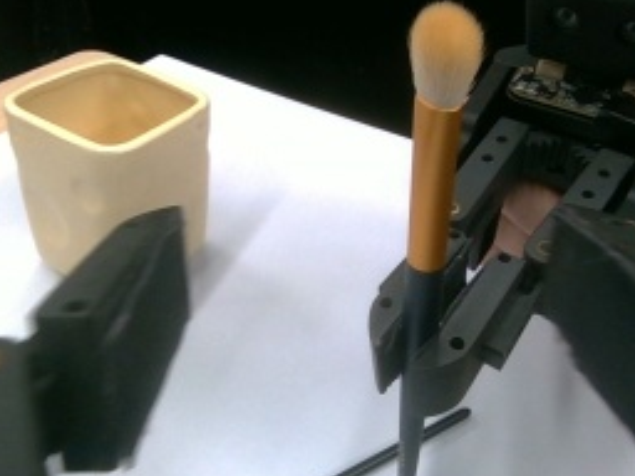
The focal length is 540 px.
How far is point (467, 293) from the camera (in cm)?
12.6
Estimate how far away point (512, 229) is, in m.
0.201
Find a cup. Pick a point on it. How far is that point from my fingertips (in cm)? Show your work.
Where the fingertips would meet: pixel (365, 237), depth ≈ 11.2 cm
Cup: pixel (105, 162), depth ≈ 24.9 cm
Ahead = object depth - fingertip depth = 24.9 - 11.2 = 13.7 cm
Right of the fingertips ≈ -10.7 cm
Down from the fingertips ≈ -2.7 cm
Total distance = √(ahead² + right² + down²) = √(13.7² + (-10.7)² + (-2.7)²) = 17.6 cm
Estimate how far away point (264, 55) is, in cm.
110.2
